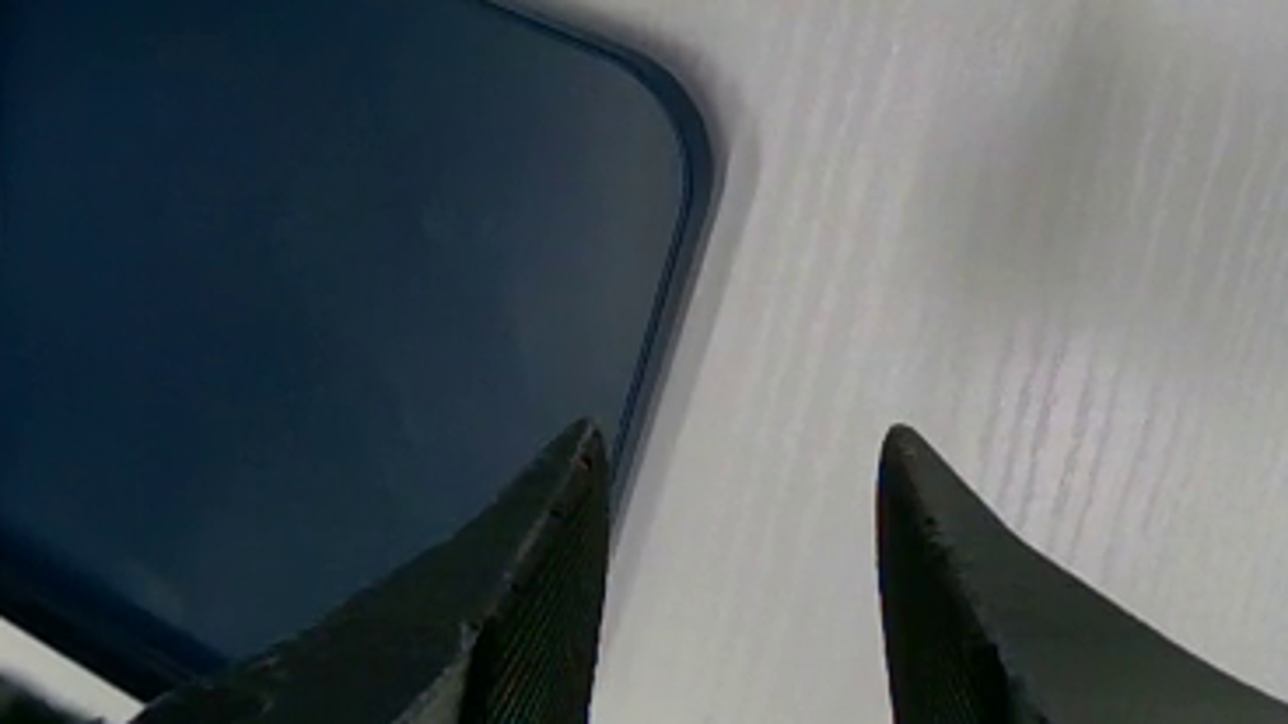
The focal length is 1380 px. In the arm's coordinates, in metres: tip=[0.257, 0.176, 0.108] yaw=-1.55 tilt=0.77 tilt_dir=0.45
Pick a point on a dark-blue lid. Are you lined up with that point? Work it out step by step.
Dark-blue lid: at (281, 232)
Where the gripper would land, going straight down: (954, 303)
Error right in the picture: about -0.142 m
Error up in the picture: about 0.004 m
Picture right, in the arm's axes = (cos(yaw), sin(yaw)) = (cos(-1.55), sin(-1.55)) = (0.021, -1.000)
Picture up, in the arm's axes = (-sin(yaw), cos(yaw)) = (1.000, 0.021)
Move = error right * picture right + error up * picture up = -0.142 * (0.021, -1.000) + 0.004 * (1.000, 0.021) = (0.001, 0.142) m
Target = tip + move = (0.257, 0.176) + (0.001, 0.142) = (0.258, 0.318) m
Distance to move = sqrt(0.001^2 + 0.142^2) = 0.142 m
Lined up (within 0.02 m)? 0.142 >= 0.02, so no
